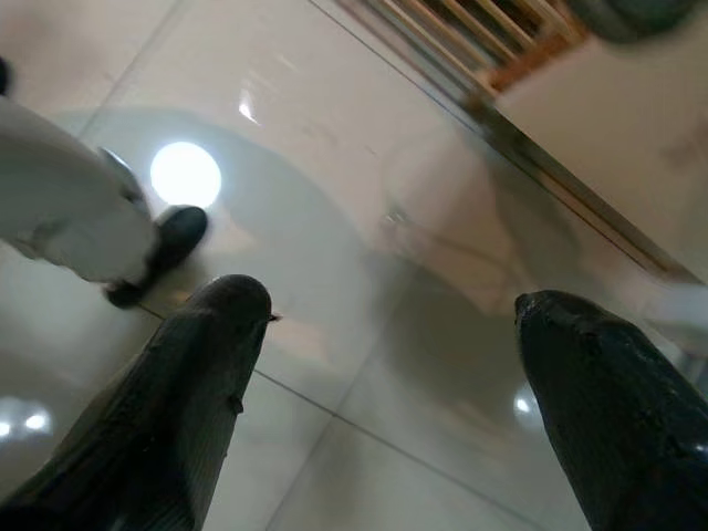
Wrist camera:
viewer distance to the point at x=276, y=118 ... 72.5cm
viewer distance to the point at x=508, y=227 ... 86.7cm
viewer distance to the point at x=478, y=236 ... 85.6cm
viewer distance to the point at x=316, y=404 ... 77.2cm
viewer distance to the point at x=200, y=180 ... 69.8cm
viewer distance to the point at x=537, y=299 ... 9.3cm
